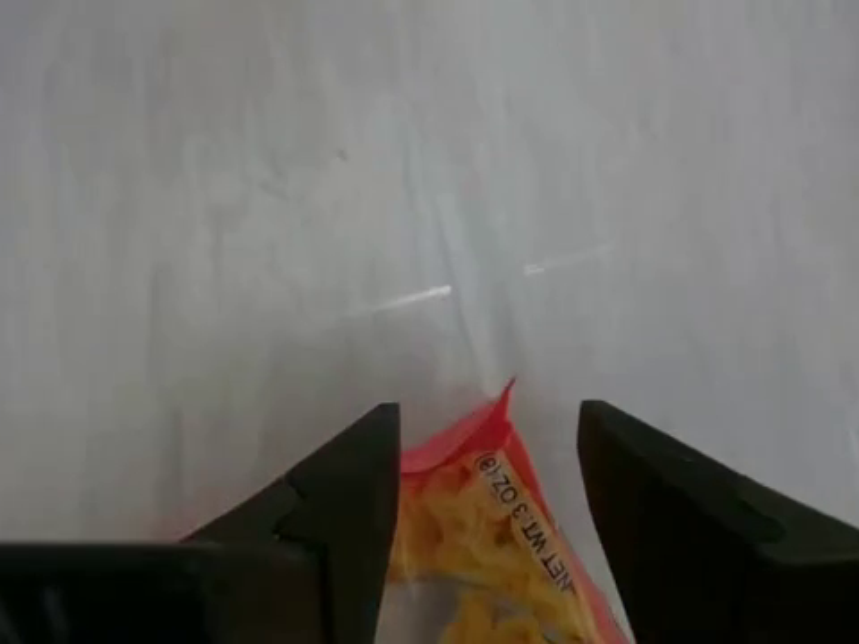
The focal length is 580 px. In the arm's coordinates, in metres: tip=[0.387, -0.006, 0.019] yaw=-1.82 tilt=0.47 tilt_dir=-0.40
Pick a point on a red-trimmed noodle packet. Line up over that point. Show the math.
Red-trimmed noodle packet: pixel (484, 537)
Spot straight below the gripper: (484, 420)
Gap right in the image ≈ -0.001 m
Gap up in the image ≈ -0.020 m
Image right, in the arm's axes = (cos(yaw), sin(yaw)) = (cos(-1.82), sin(-1.82)) = (-0.247, -0.969)
Image up, in the arm's axes = (-sin(yaw), cos(yaw)) = (0.969, -0.247)
Move = gap right · image right + gap up · image up = -0.001 · (-0.247, -0.969) + (-0.020) · (0.969, -0.247) = (-0.019, 0.006) m
Goal = tip + move = (0.387, -0.006) + (-0.019, 0.006) = (0.368, 0.000) m
Distance to move = √((-0.019)² + 0.006²) = 0.01992 m
Lined up before moving (within 0.02 m)? 0.01992 < 0.02, so yes
